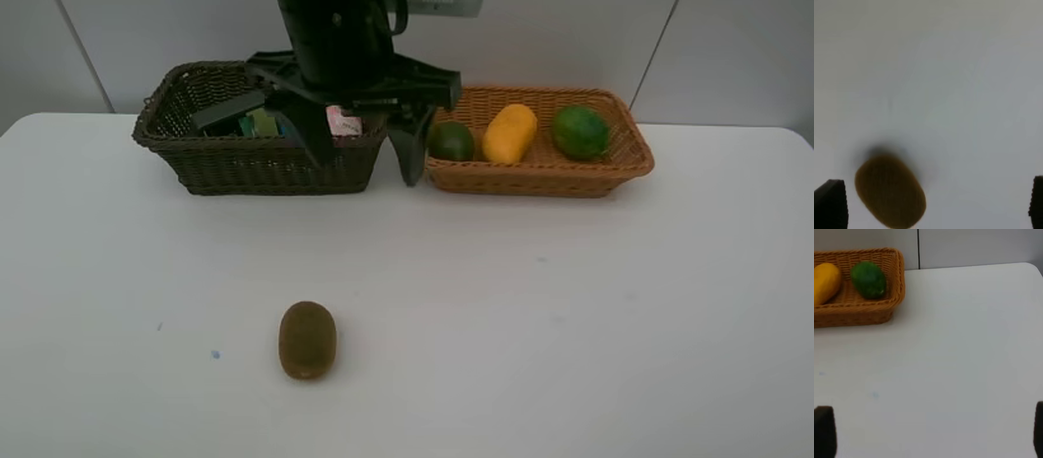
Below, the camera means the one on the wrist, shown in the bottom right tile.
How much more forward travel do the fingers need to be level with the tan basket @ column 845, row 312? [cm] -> 37.8 cm
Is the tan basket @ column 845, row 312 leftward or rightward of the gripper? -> left
